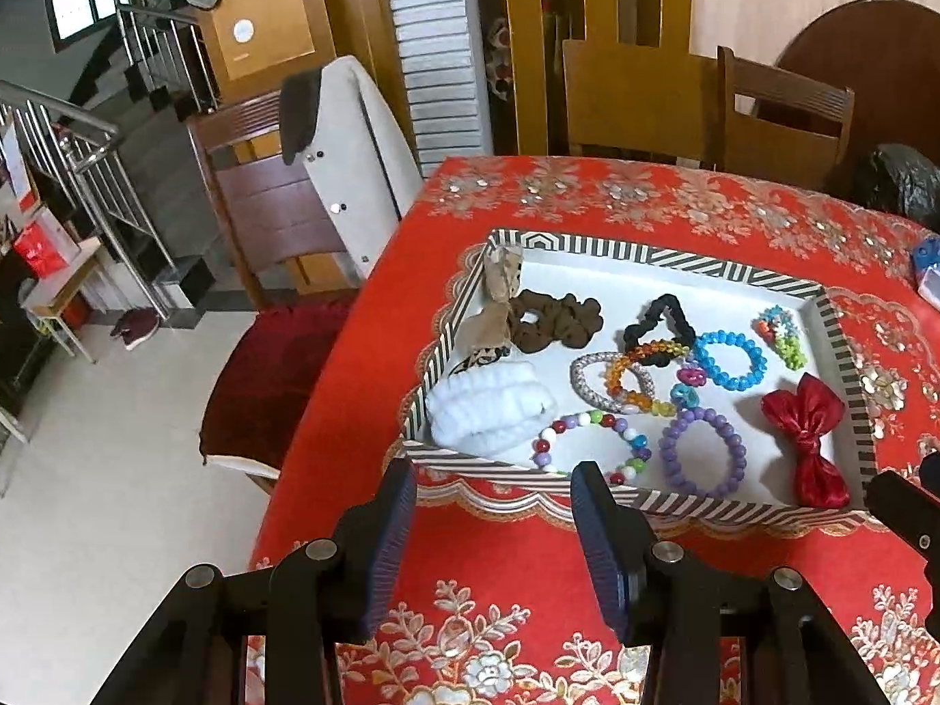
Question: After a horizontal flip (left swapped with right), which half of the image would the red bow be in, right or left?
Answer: left

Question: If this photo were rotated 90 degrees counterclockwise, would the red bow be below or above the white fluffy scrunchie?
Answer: above

